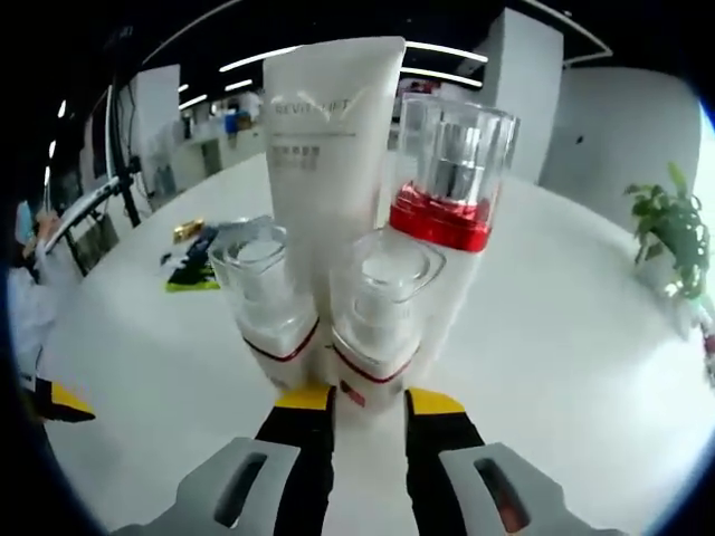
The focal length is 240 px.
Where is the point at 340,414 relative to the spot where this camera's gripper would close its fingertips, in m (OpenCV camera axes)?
(-0.031, 0.033, 0.008)

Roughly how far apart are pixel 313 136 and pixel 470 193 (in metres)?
0.057

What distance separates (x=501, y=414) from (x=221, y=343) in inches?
9.01

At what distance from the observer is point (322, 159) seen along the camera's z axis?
0.072 m

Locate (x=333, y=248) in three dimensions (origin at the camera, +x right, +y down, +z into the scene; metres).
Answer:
(-0.014, -0.011, 0.086)

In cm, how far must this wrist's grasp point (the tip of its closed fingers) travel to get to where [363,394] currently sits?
4.0

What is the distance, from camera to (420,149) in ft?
0.226

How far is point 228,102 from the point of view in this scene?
92.18 inches

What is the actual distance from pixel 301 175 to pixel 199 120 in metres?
4.355

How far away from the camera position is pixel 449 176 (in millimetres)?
71

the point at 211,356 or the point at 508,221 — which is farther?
the point at 508,221

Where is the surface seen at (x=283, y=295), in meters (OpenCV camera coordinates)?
(-0.029, 0.005, 0.074)

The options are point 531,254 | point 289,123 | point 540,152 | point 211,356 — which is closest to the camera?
point 289,123

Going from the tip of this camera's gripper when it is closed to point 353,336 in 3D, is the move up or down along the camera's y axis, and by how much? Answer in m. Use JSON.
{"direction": "up", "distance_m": 0.037}

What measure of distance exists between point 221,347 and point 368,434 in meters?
0.134

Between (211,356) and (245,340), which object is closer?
(245,340)

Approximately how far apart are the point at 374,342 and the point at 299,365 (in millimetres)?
39

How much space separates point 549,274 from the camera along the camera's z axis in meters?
0.272

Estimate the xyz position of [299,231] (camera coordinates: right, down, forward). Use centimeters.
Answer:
(-2.7, -1.8, 8.6)

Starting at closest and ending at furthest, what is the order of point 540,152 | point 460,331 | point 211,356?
point 211,356, point 460,331, point 540,152

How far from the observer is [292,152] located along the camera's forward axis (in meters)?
0.074

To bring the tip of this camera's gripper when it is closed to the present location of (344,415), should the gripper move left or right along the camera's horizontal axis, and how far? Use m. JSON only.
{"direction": "left", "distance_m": 0.028}

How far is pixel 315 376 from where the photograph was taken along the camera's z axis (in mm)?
97

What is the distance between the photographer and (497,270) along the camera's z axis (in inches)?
10.49

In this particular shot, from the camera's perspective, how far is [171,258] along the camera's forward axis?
0.248 meters

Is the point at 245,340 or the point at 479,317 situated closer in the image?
the point at 245,340

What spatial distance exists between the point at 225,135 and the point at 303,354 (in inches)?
115.88
